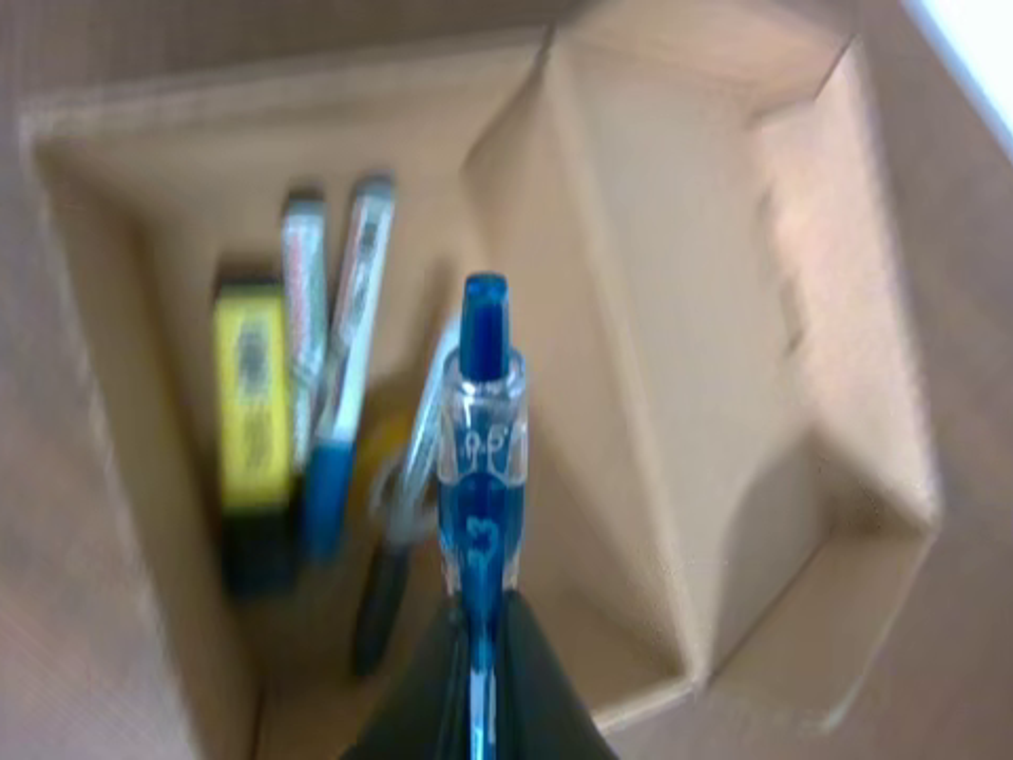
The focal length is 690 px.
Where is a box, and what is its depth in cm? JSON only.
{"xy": [625, 150], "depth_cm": 21.0}
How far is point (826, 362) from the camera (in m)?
0.281
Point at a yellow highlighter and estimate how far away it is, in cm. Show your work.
Position in the image: (250, 298)
Endpoints: (248, 277), (261, 589)
Apparent size = √((261 - 248)² + (589 - 277)²) = 312 px
Physical size ≈ 11.4 cm
Depth = focal length · physical size / apparent size = 690 · 11.4 / 312 = 25.2 cm
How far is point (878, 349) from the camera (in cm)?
26.7
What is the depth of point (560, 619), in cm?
26.3
